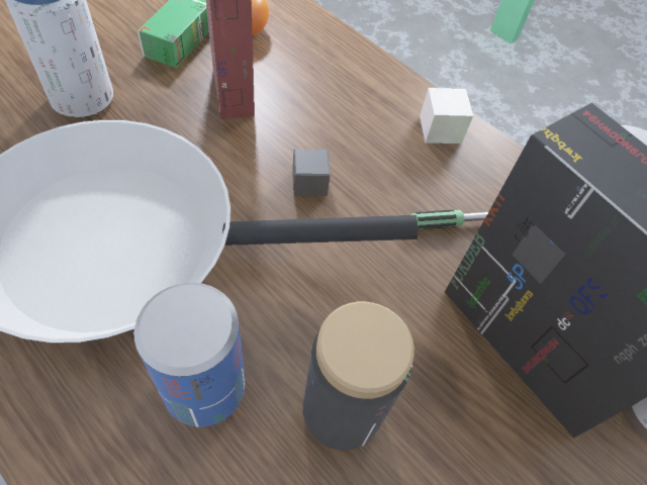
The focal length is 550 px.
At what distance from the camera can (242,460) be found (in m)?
0.42

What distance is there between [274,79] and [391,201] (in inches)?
8.85

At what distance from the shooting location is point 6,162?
0.52m

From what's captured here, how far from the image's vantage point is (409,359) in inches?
13.10

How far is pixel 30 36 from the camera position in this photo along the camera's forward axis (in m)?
0.52

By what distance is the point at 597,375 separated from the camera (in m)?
0.40

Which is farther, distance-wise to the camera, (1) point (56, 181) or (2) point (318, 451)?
(1) point (56, 181)

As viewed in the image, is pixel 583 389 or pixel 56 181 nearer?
pixel 583 389

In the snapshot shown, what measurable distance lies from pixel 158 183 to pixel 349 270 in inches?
8.50

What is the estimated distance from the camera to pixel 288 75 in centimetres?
67.6

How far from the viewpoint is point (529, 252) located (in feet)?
1.30

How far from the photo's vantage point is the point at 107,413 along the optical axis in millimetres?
434

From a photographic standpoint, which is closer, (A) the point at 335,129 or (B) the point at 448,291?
(B) the point at 448,291

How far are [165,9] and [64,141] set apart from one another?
0.23 meters

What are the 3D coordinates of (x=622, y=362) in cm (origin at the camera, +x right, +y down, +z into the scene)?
(20.2, 8.1, 36.9)

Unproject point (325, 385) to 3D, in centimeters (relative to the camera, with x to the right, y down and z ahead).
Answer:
(0.1, 8.9, 33.9)

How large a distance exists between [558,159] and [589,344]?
0.459 feet
